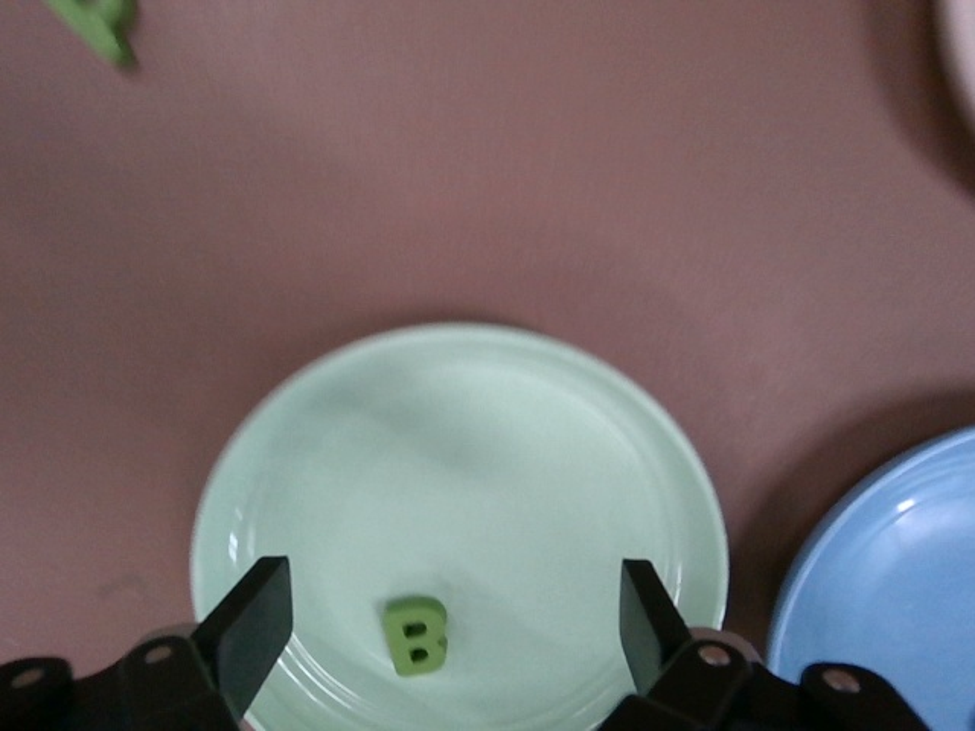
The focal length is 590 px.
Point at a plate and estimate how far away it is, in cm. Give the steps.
Position in the image: (476, 468)
Endpoints: (195, 527), (722, 527)
Apparent size = 722 − 195 = 527 px
True size ≈ 18.9 cm
Depth = focal length × true size / apparent size = 590 × 18.9 / 527 = 21.2 cm
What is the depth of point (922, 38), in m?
0.21
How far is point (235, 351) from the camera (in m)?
0.23
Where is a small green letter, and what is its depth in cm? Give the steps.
Position in the image: (415, 620)
Endpoints: (414, 597), (414, 673)
Apparent size = 673 − 597 = 76 px
True size ≈ 3.1 cm
Depth = focal length × true size / apparent size = 590 × 3.1 / 76 = 24.1 cm
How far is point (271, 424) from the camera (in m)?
0.21
